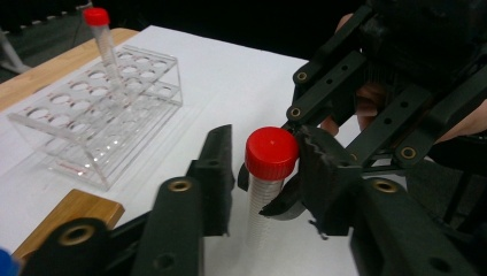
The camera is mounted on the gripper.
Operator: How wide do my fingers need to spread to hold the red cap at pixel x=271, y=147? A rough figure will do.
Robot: Edge to edge, the red cap at pixel x=271, y=147 spans 2 cm.
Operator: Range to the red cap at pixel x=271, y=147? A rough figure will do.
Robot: Looking through the camera, the red cap at pixel x=271, y=147 is about 10 cm away.
